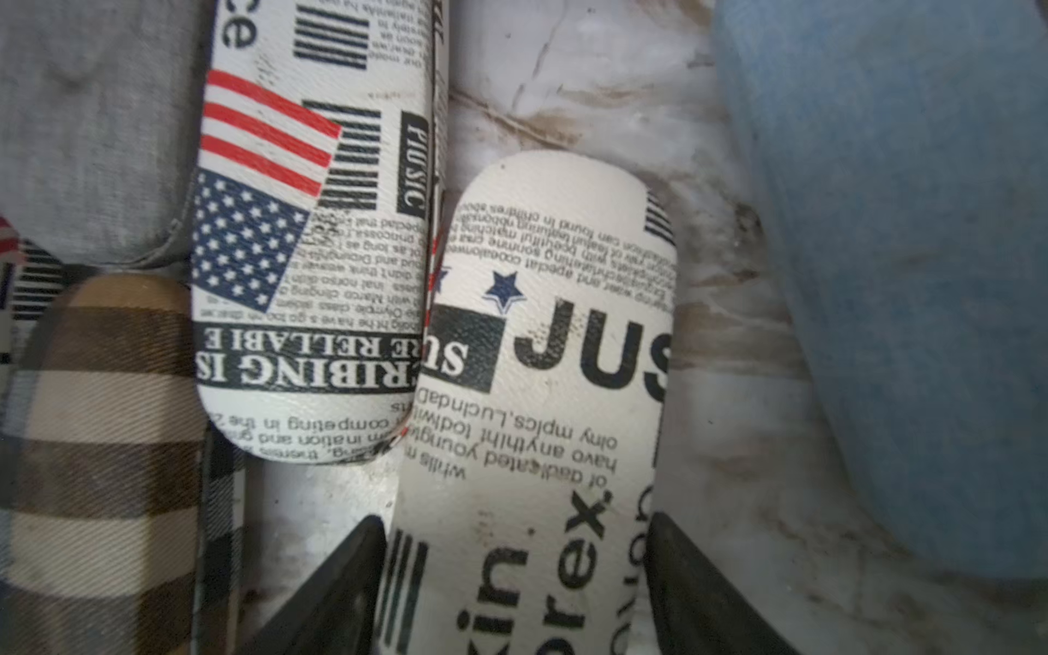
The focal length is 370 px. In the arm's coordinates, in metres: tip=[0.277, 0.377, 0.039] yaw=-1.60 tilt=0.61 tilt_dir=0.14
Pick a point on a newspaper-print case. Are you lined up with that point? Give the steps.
Newspaper-print case: at (544, 350)
Where the gripper would land if lowered straight down: (518, 535)
Gap right in the picture ≈ 0.007 m
Gap up in the picture ≈ 0.043 m
Picture right, in the arm's axes = (cos(yaw), sin(yaw)) = (cos(-1.60), sin(-1.60)) = (-0.029, -1.000)
Picture up, in the arm's axes = (-sin(yaw), cos(yaw)) = (1.000, -0.029)
Move = gap right × picture right + gap up × picture up = 0.007 × (-0.029, -1.000) + 0.043 × (1.000, -0.029) = (0.043, -0.008) m
New position = tip + move = (0.277, 0.377) + (0.043, -0.008) = (0.320, 0.369) m
Length of the move = √(0.043² + (-0.008)²) = 0.044 m
Lined up (within 0.02 m)? 0.044 ≥ 0.02, so no
